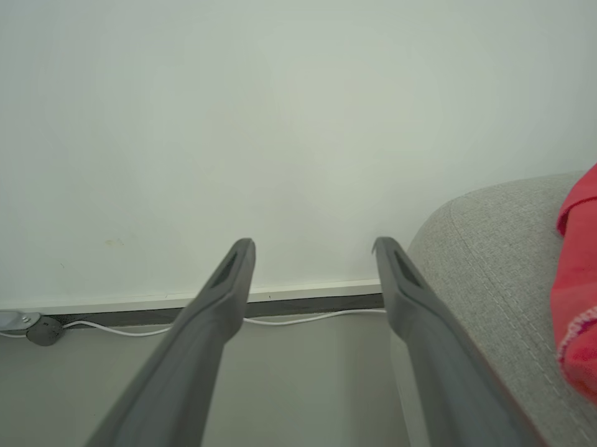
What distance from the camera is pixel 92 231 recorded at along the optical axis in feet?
1.61

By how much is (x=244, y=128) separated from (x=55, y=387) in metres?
0.53

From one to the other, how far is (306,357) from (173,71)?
1.445ft

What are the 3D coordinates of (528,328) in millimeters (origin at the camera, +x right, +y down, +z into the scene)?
(120, 55, 155)

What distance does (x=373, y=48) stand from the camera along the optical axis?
1.130ft

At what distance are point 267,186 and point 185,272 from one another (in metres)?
0.22

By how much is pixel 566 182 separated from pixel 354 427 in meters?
0.36

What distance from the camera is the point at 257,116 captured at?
390 millimetres

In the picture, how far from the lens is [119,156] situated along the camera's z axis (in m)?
0.42

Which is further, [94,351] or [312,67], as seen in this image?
[94,351]

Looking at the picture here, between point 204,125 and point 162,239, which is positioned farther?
point 162,239

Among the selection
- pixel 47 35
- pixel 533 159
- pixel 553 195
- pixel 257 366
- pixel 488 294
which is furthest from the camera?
pixel 257 366

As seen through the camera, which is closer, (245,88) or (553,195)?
(553,195)

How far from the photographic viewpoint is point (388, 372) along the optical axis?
0.45 meters

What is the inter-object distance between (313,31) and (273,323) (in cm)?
44.3

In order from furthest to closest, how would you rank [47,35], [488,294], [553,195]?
[47,35] > [553,195] > [488,294]

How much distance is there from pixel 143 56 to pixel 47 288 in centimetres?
47.0

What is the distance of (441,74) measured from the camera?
0.36 m

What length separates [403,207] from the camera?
1.491 feet

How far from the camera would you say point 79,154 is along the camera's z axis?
42.2 cm

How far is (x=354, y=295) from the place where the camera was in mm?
537

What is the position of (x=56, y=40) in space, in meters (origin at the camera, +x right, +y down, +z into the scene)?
(-0.280, -0.212, 0.347)

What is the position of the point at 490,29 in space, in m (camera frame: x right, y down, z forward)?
(0.214, -0.216, 0.329)
